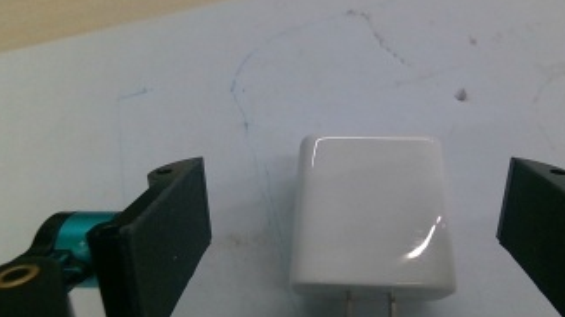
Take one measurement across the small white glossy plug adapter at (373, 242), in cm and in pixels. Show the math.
Real span ≈ 4.4 cm
Endpoints: (293, 242), (451, 242)
Span in pixels = 451 - 293 = 158 px
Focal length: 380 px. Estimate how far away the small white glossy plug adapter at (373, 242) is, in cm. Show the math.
Distance from the camera = focal length * real span / span in pixels = 380 * 4.4 / 158 = 10.6 cm
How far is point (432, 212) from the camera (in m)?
0.109
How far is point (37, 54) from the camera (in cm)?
18.1
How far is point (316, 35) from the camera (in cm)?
17.8
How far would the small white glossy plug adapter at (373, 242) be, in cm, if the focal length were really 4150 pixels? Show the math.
Distance from the camera = focal length * real span / span in pixels = 4150 * 4.4 / 158 = 115.6 cm
